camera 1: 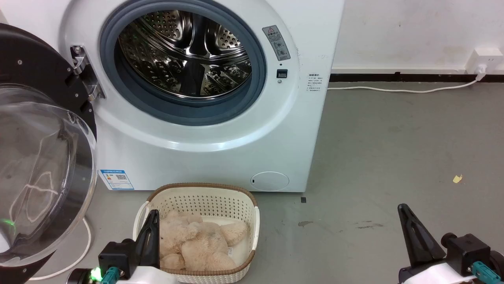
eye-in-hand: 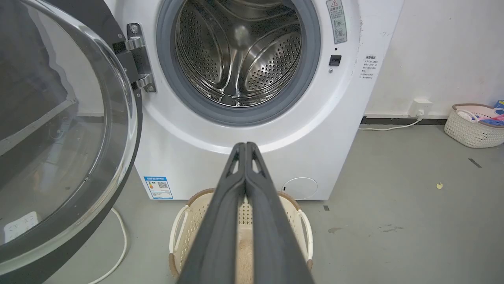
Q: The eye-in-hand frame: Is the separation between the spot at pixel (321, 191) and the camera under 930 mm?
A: yes
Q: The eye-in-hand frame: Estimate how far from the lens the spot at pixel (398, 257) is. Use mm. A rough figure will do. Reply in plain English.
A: Its depth is about 527 mm.
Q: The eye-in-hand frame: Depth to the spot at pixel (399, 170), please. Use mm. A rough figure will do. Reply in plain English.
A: Approximately 809 mm.
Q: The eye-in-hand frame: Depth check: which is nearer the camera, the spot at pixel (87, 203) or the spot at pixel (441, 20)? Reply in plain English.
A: The spot at pixel (87, 203) is closer.
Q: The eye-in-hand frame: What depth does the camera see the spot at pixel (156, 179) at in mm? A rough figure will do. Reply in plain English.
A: I'd say 589 mm.
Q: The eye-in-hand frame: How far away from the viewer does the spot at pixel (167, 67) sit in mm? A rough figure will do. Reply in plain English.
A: It's roughly 415 mm from the lens.
